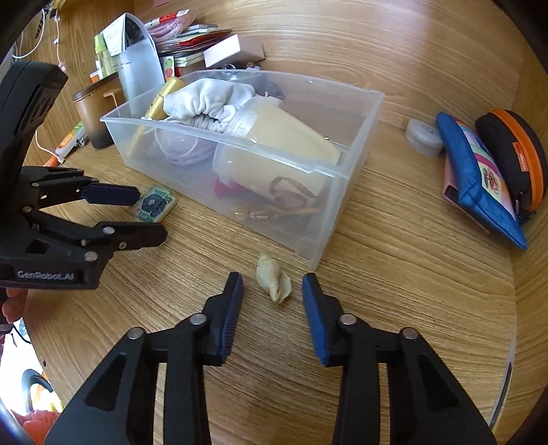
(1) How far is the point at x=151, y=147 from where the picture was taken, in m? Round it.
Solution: 0.14 metres
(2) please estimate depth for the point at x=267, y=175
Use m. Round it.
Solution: 0.09 metres
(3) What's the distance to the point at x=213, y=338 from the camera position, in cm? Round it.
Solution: 7 centimetres
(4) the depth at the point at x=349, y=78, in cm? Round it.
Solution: 25 centimetres
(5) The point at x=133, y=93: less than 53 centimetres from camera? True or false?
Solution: true
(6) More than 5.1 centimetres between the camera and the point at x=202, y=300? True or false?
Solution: true
